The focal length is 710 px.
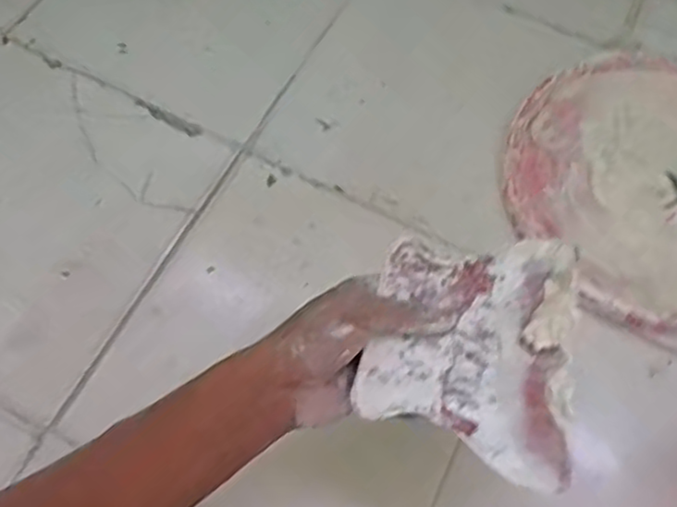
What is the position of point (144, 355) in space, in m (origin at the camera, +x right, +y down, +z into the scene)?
(-0.163, 0.083, 0.627)

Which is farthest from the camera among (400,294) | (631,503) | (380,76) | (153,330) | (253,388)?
(380,76)

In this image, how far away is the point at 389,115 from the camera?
0.702 m

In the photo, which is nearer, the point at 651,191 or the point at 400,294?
the point at 400,294

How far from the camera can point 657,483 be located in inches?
22.41

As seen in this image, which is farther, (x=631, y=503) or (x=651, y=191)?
(x=651, y=191)

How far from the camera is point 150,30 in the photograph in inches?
29.78

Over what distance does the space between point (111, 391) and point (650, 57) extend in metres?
0.622

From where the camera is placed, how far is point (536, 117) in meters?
0.689

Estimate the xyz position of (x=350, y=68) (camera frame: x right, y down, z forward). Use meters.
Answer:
(0.013, -0.193, 0.719)

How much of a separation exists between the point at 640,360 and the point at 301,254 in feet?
1.028

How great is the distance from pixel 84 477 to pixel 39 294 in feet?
0.894

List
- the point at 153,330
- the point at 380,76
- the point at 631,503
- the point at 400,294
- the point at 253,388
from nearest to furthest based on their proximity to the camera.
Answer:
the point at 253,388
the point at 400,294
the point at 631,503
the point at 153,330
the point at 380,76

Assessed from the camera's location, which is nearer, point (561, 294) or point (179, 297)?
point (561, 294)

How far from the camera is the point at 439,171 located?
2.228 feet

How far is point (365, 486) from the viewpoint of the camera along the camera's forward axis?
0.580m

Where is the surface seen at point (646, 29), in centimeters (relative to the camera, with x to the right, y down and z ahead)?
(34.2, -24.9, 74.0)

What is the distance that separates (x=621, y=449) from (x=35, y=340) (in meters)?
0.501

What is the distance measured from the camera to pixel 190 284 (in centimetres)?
64.4

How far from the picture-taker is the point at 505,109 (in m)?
0.697

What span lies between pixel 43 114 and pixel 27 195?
0.279 ft

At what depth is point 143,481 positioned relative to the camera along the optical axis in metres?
0.431

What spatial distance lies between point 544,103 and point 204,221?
1.165ft
